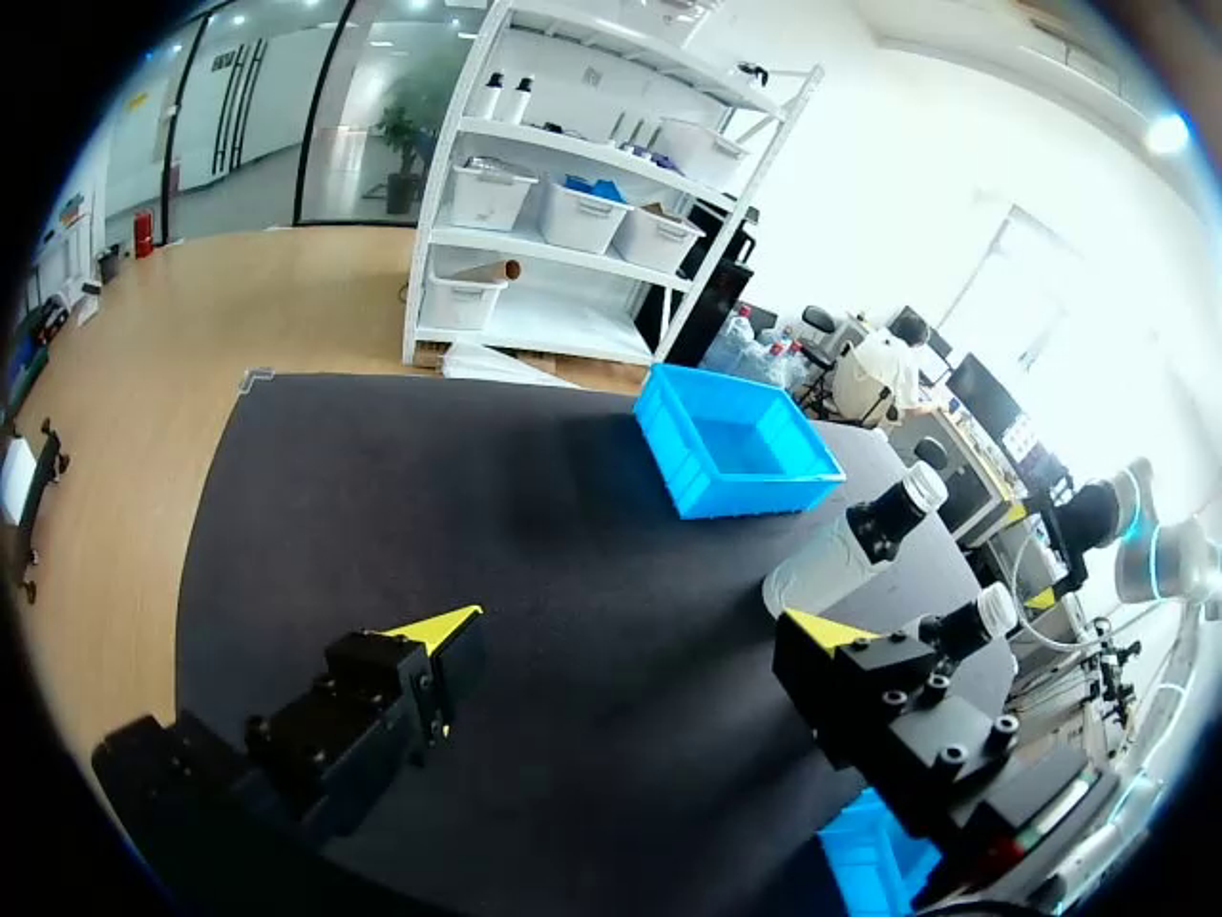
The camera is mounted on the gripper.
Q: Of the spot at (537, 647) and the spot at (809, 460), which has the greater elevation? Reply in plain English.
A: The spot at (809, 460) is higher.
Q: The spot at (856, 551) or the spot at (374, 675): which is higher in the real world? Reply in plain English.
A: The spot at (374, 675) is higher.
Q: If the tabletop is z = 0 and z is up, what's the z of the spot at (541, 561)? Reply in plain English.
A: Its height is 0.000m.
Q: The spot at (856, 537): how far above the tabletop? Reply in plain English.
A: Its height is 0.124m.
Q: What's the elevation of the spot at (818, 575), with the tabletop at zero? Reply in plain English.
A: Its height is 0.070m.
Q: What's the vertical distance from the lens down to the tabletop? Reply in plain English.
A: The camera is at 0.280m.
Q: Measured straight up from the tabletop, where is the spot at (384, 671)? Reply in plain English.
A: Its height is 0.199m.
